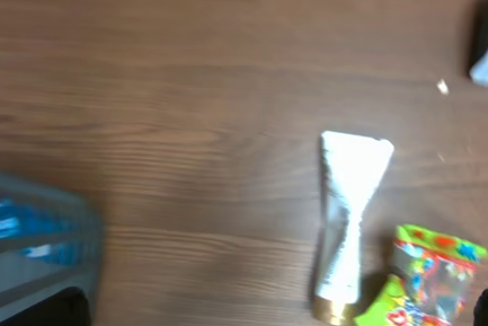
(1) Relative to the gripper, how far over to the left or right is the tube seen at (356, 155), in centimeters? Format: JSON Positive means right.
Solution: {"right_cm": 9.6}
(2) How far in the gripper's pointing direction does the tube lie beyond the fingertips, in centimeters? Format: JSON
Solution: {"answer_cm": 33.4}
